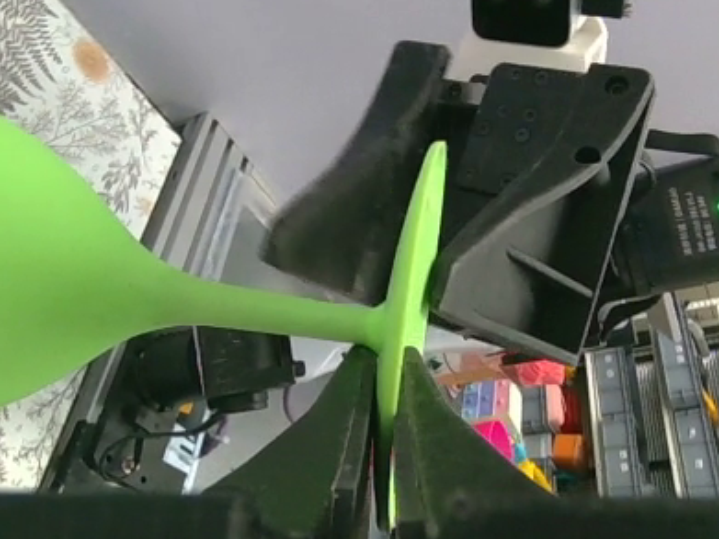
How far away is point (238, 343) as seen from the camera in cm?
56.3

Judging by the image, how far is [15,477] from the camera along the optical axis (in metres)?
0.512

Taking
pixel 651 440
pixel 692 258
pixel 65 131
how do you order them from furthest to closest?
pixel 651 440 > pixel 65 131 > pixel 692 258

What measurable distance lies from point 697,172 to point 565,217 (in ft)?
0.347

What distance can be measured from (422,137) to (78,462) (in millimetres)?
428

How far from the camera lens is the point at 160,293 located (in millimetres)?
141

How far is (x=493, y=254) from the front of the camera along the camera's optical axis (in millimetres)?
189

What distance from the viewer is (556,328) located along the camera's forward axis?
22.8 cm

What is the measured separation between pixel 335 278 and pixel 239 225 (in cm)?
61.6

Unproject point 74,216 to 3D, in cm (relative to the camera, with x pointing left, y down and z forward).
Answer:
(5.5, -1.0, 14.1)

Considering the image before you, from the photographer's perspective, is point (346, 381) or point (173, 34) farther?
point (173, 34)

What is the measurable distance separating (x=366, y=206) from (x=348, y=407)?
0.132 m

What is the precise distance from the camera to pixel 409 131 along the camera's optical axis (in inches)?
9.74

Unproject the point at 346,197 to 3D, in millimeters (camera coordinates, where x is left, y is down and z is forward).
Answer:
(4, -22, 218)

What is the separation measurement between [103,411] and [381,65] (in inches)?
16.72

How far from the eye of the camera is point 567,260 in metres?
0.232

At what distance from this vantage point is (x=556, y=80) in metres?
0.250

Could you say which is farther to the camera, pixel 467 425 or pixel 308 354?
pixel 308 354

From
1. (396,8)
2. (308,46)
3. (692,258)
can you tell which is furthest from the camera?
(308,46)

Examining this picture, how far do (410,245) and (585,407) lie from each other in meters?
4.650

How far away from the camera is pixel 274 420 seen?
2.604ft

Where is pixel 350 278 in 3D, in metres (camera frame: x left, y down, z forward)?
(0.003, 0.003, 0.228)

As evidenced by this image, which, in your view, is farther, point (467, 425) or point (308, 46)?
point (308, 46)
